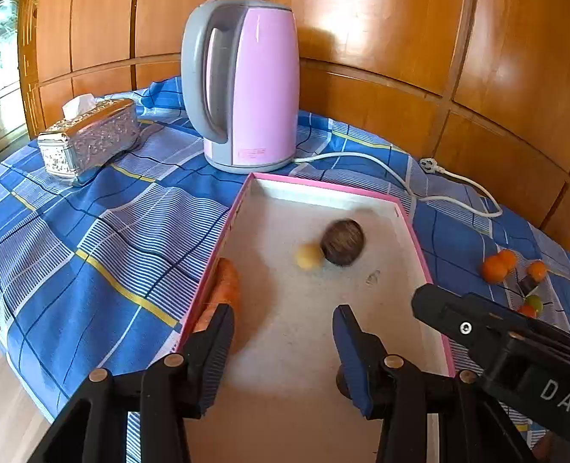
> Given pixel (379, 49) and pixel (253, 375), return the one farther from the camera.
pixel (379, 49)
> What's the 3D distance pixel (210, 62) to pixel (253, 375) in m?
0.33
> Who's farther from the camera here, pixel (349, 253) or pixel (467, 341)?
pixel (349, 253)
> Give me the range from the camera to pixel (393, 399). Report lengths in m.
0.06
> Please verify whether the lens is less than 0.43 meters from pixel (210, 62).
Yes.
